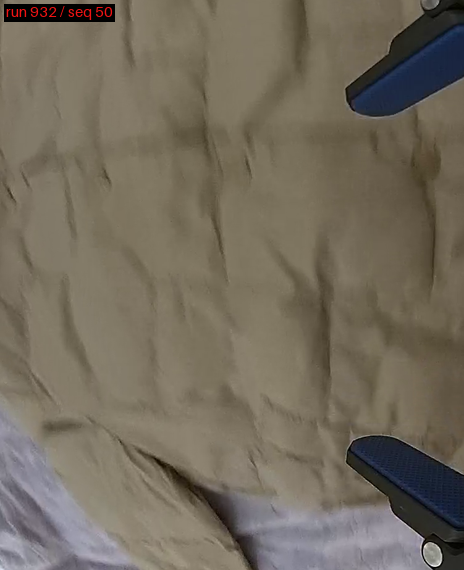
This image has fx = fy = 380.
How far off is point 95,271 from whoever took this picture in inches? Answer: roughly 10.0 in
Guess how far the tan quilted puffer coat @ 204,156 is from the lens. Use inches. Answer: roughly 8.3 in
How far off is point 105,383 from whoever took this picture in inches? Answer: roughly 10.8 in
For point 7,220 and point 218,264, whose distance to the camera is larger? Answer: point 7,220
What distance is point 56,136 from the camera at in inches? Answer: roughly 8.7 in
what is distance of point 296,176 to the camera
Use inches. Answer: roughly 7.7 in
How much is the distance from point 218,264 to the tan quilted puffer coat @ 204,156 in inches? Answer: roughly 2.6 in
